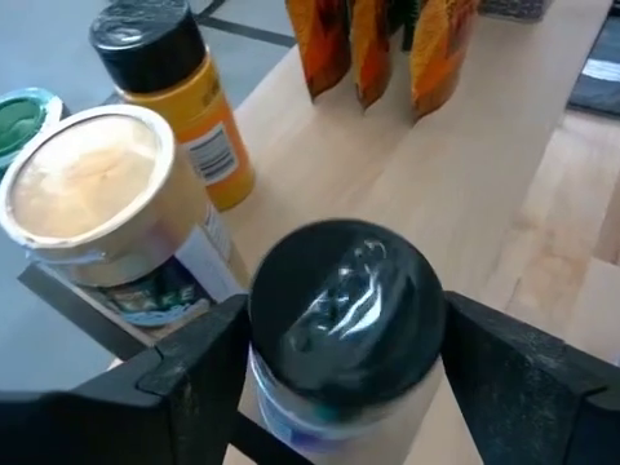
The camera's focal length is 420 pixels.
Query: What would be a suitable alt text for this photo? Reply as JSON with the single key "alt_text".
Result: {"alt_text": "Close-up view of containers and packets on a pale wooden surface, seen from above a dark gripper"}
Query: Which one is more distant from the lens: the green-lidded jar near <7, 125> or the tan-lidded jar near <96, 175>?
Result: The green-lidded jar
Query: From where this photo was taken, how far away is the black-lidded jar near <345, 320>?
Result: 3.5 in
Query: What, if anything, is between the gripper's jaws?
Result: The gripper is holding a container with a shiny black lid.
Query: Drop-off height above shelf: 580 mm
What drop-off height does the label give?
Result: 580 mm
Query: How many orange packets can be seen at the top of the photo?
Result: Three orange packets
